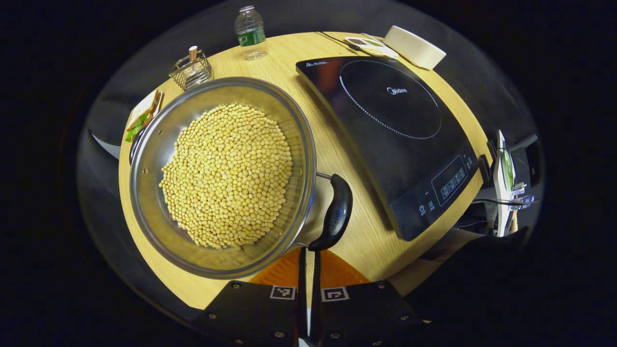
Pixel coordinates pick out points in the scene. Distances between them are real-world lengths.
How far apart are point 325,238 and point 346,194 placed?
46 millimetres

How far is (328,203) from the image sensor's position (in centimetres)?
17.3

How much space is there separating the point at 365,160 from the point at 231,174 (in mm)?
151

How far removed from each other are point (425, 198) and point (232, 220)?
0.712ft

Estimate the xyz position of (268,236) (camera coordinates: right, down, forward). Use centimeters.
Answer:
(-4.5, 8.0, 15.6)

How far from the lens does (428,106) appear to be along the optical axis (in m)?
0.15

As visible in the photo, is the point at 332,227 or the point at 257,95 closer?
the point at 332,227

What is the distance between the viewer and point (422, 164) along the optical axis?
13.5cm

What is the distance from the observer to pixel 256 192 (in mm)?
169

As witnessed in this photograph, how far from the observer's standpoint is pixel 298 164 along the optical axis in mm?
168

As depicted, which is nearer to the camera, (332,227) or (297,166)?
(332,227)

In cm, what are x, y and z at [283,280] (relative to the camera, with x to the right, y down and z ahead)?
(-1.6, 7.8, 7.6)

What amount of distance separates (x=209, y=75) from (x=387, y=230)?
441 mm

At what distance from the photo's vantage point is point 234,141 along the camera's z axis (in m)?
0.18

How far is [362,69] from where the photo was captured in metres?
0.17

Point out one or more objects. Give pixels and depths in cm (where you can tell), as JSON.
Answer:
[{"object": "pot", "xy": [158, 159]}, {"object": "counter", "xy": [358, 231], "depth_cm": 16.5}, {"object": "water bottle", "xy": [251, 33]}, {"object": "cooktop", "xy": [391, 125], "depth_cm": 14.6}, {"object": "flat packet", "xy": [369, 43]}, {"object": "wire basket", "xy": [190, 72]}]

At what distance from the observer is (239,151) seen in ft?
0.58

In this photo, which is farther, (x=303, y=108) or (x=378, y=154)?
(x=303, y=108)
